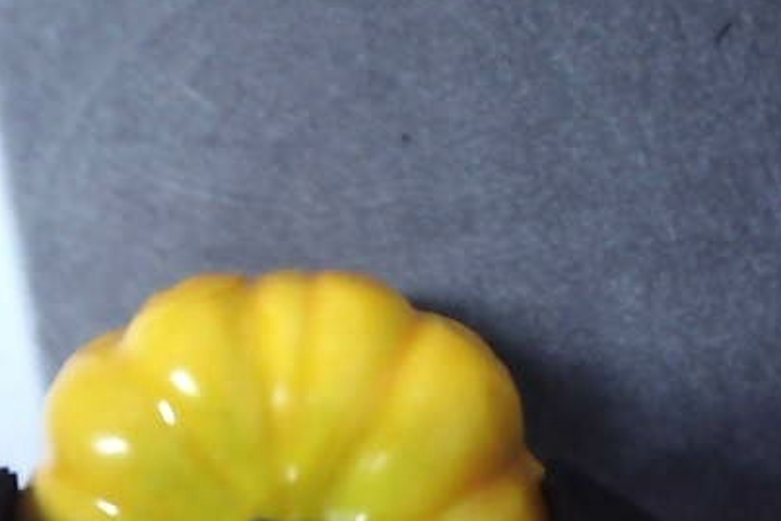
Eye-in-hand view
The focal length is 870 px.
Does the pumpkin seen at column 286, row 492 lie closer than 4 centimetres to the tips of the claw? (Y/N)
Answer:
Y.
